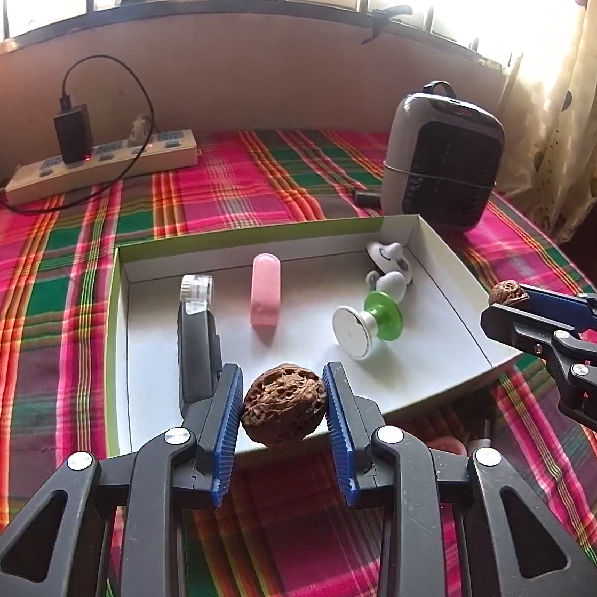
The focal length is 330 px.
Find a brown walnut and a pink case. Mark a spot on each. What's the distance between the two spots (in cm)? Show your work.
Brown walnut: at (286, 401), depth ≈ 9.6 cm
Pink case: at (265, 304), depth ≈ 19.4 cm
Offset across the image ≈ 2.7 cm
Depth offset = 19.4 - 9.6 = 9.8 cm
Total distance = √(offset across the image² + depth offset²) = √(2.7² + 9.8²) = 10.2 cm
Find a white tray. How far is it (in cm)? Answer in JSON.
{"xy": [443, 355], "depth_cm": 20.1}
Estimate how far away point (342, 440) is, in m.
0.080
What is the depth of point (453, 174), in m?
0.254
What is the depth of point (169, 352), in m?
0.187
